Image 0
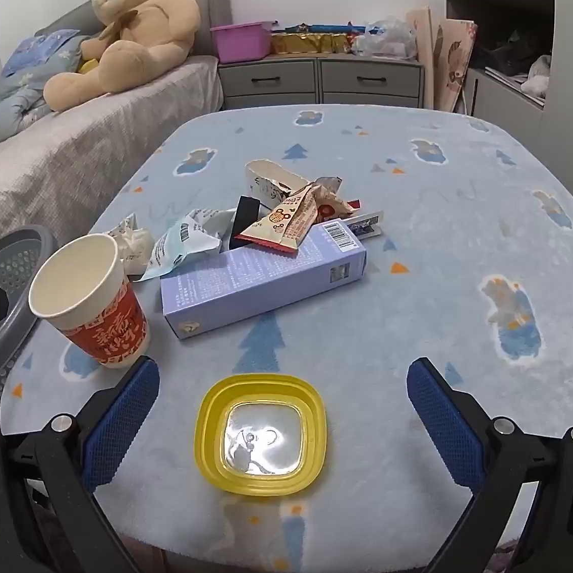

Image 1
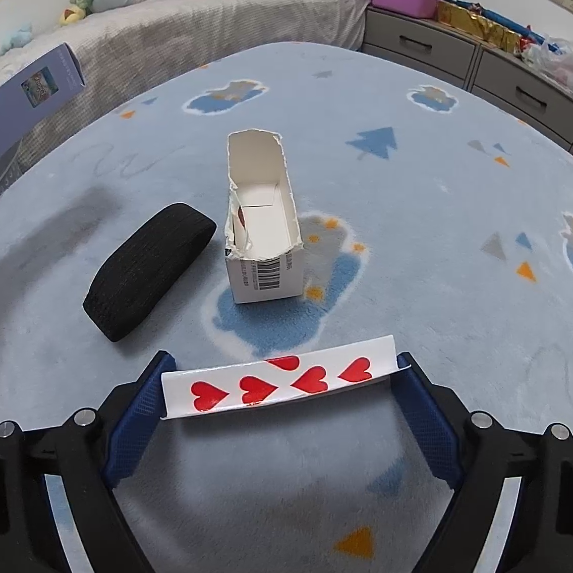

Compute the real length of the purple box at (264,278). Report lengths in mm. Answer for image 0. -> 148
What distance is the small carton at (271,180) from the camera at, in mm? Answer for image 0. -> 290
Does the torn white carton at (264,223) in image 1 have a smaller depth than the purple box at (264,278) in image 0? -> yes
